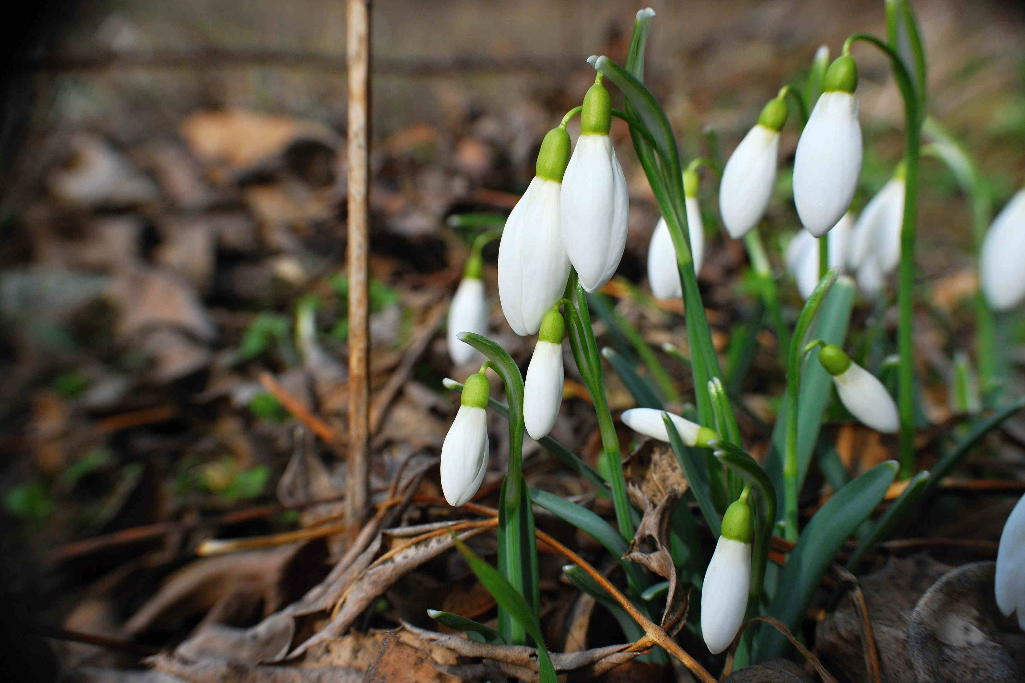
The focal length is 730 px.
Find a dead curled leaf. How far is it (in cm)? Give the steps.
Location: (660, 555)
Edges: (638, 489), (675, 634)
Span in pixels = √((675 − 638)² + (634 − 489)²) = 150 px
Actual span ≈ 2.2 cm
Distance from the camera = focal length × actual span ÷ span in pixels = 730 × 2.2 ÷ 150 = 10.7 cm
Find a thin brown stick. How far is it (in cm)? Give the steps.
Location: (297, 409)
Edges: (259, 374), (334, 441)
Span in pixels = √((334 − 259)² + (441 − 374)²) = 101 px
Actual span ≈ 2.6 cm
Distance from the camera = focal length × actual span ÷ span in pixels = 730 × 2.6 ÷ 101 = 18.8 cm
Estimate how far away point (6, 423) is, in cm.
23.7
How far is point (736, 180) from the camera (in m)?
0.12
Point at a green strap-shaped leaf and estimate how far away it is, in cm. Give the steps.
Location: (820, 552)
Edges: (756, 660), (888, 460)
Span in pixels = √((888 − 756)² + (660 − 460)²) = 240 px
Actual span ≈ 3.6 cm
Distance from the camera = focal length × actual span ÷ span in pixels = 730 × 3.6 ÷ 240 = 10.9 cm
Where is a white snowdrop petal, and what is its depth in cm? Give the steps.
Location: (531, 257)
Edges: (523, 335), (541, 179)
Span in pixels = √((541 − 523)² + (335 − 179)²) = 157 px
Actual span ≈ 2.1 cm
Distance from the camera = focal length × actual span ÷ span in pixels = 730 × 2.1 ÷ 157 = 9.8 cm
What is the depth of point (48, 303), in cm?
26.4
